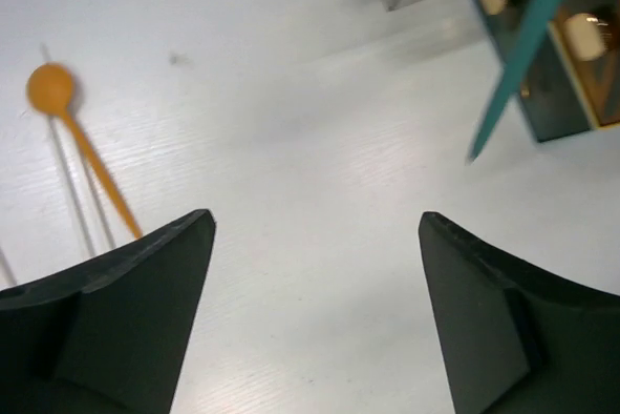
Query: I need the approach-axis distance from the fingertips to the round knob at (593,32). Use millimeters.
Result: 219 mm
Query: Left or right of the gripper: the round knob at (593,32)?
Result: Right
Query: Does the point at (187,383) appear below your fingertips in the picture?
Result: Yes
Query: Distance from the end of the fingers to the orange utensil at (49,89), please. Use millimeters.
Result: 308 mm
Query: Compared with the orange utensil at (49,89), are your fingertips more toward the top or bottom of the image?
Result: Bottom
